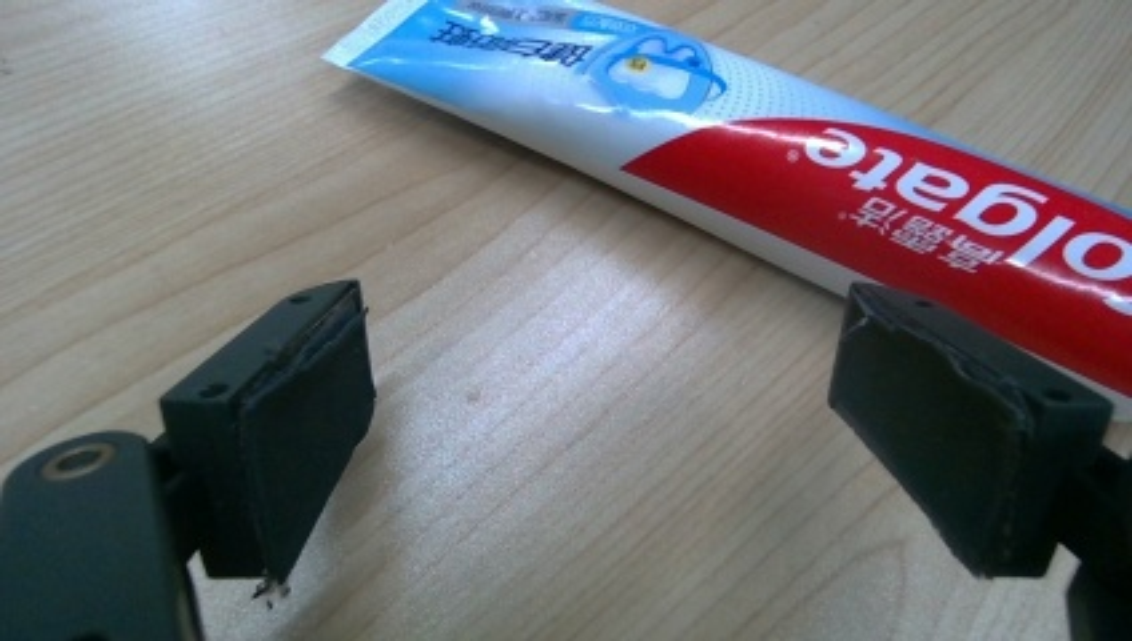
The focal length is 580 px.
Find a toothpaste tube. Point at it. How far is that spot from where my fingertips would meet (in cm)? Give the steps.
Where the fingertips would meet: pixel (617, 331), depth ≈ 11.2 cm
Toothpaste tube: pixel (842, 193), depth ≈ 11.2 cm
Forward = object depth - fingertip depth = 11.2 - 11.2 = 0.0 cm
Right of the fingertips ≈ 4.4 cm
Down from the fingertips ≈ -2.7 cm
Distance = sqrt(forward^2 + right^2 + down^2) = sqrt(0.0^2 + 4.4^2 + (-2.7)^2) = 5.2 cm
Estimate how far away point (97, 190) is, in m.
0.12
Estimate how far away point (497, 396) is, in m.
0.12
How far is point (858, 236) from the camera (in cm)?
11.4
